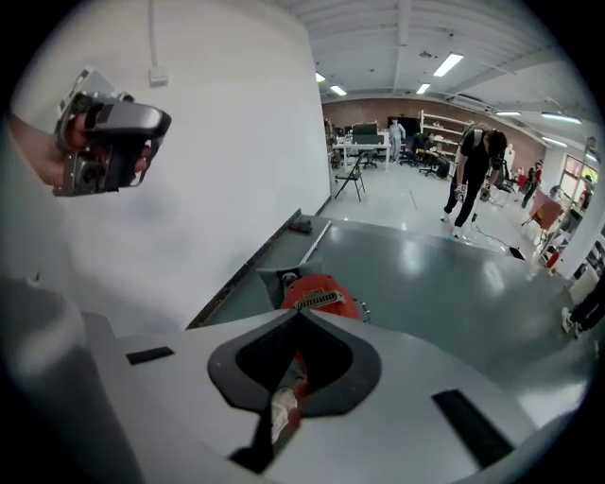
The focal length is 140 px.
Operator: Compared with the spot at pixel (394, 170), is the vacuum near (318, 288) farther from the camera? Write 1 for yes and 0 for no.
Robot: 0
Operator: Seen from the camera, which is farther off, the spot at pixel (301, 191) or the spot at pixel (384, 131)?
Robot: The spot at pixel (384, 131)
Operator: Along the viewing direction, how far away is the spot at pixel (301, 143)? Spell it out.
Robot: One hundred forty centimetres
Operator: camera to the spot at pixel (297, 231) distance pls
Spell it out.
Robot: One hundred forty-one centimetres
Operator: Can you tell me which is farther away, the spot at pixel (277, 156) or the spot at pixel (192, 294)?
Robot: The spot at pixel (277, 156)
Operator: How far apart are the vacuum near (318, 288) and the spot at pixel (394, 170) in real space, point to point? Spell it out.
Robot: Four hundred sixty-nine centimetres
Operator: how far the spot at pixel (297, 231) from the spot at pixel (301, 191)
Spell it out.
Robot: Fifty-one centimetres
